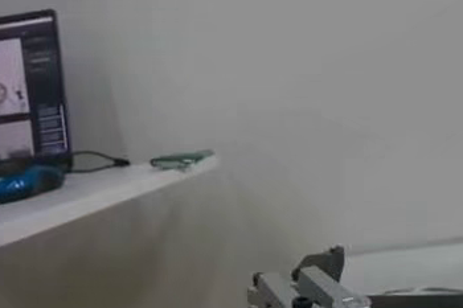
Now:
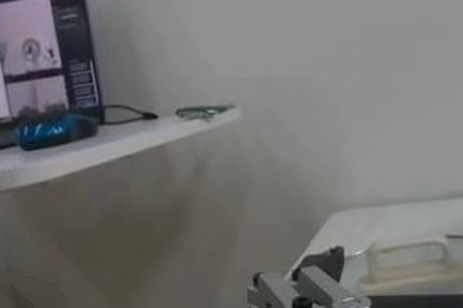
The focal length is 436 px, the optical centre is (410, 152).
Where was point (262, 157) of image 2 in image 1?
[239, 204]
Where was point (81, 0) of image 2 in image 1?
[54, 44]
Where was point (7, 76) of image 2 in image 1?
out of view
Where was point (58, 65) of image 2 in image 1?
[26, 110]
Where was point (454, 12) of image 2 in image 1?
[436, 60]
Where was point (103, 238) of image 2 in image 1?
[65, 290]
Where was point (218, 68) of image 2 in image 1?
[196, 112]
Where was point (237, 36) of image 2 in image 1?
[216, 81]
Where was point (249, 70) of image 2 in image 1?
[228, 115]
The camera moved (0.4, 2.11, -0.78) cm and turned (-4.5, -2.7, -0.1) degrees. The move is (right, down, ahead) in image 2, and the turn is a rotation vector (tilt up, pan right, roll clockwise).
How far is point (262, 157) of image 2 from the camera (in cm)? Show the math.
Same point in image 1: (239, 204)
Lens distortion: small
With the camera's turn undone = (239, 204) rotated by (4.5, 2.7, 0.1) degrees = (263, 169)
Disparity in y = 169 − 157 = 12 px
Pixels from centre = 169 − 152 = 17 px
Depth = (focal length × move down − pixels from centre × move ahead) ÷ disparity = (436 × 2.11 − 17 × (-0.78)) ÷ 12 = (919.96 − (-13.26)) ÷ 12 = 933.22 ÷ 12 = 77.8 cm
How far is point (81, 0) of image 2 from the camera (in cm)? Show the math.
Same point in image 1: (54, 44)
Lens distortion: too large to triangulate
Depth by eye ≈ 69.5 cm
